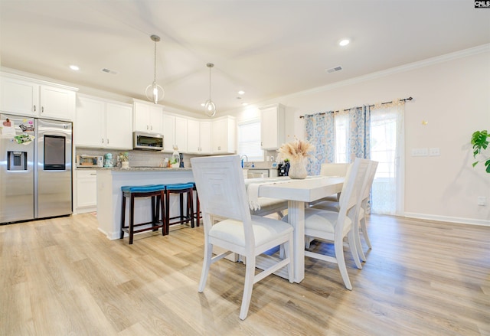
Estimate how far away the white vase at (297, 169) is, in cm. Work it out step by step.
Endpoints: (297, 157), (297, 179)
Actual span ~ 24.0 cm
Apparent span = 179 - 157 = 22 px
Focal length ~ 200 px
Distance = focal length * actual span / apparent span = 200 * 24.0 / 22 = 218.2 cm
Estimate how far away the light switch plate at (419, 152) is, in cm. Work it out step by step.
Endpoints: (411, 152), (428, 152)
Actual span ~ 28.3 cm
Apparent span = 428 - 411 = 17 px
Distance = focal length * actual span / apparent span = 200 * 28.3 / 17 = 332.9 cm
